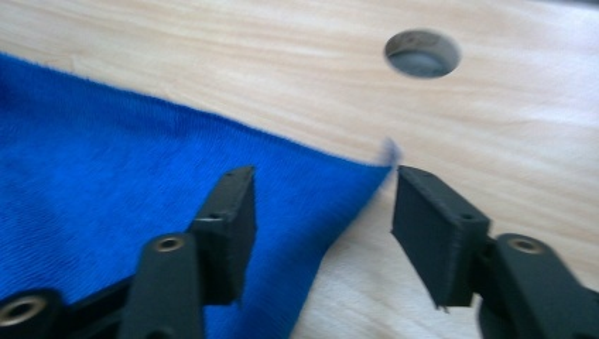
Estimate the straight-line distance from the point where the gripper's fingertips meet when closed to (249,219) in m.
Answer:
0.03

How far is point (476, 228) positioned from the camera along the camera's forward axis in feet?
0.23

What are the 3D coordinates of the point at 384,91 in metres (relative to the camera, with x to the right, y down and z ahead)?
(0.054, -0.049, 0.194)

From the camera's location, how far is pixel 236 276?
76mm

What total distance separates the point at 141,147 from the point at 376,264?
0.15 meters

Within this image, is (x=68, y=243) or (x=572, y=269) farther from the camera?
(x=68, y=243)

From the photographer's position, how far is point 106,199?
168 mm

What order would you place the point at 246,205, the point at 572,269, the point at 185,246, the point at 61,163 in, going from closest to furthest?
the point at 185,246
the point at 246,205
the point at 572,269
the point at 61,163

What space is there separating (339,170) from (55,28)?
0.28 meters

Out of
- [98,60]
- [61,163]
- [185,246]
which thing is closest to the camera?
[185,246]

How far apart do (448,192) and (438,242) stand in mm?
14

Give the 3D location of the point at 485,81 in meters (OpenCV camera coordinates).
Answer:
(0.117, -0.055, 0.192)

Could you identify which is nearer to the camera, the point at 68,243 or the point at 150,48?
the point at 68,243

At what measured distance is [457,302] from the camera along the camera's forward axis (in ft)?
0.24

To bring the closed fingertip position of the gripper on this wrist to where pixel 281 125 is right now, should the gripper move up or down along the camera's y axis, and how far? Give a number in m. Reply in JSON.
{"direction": "up", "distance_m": 0.033}

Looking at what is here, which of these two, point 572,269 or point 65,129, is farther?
point 65,129

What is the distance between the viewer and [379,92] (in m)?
0.19

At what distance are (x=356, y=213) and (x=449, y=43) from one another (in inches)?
5.74

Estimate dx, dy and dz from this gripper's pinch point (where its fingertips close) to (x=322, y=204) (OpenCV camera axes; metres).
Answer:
(0.003, 0.011, 0.042)

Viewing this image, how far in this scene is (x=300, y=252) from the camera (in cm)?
14.4

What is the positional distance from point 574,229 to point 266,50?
0.679ft

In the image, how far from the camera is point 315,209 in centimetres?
15.3

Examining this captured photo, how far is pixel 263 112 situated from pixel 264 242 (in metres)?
0.09

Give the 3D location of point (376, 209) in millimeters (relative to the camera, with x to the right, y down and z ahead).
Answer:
(39, 21, 155)

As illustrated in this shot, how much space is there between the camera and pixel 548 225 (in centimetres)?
14.4

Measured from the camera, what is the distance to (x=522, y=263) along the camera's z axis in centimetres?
6.0

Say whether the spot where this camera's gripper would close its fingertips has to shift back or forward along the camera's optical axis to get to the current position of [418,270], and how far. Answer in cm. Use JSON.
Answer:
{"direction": "back", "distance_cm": 2.5}
